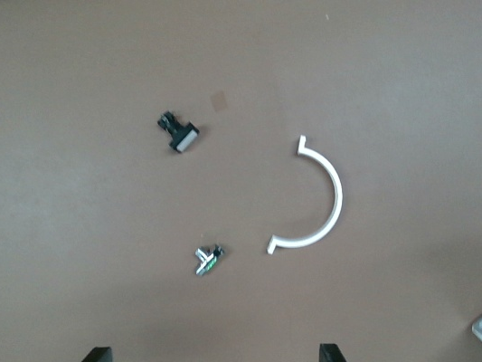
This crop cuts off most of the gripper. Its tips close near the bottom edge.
Distance from the claw tips to the white curved clip is estimated at 41 cm.
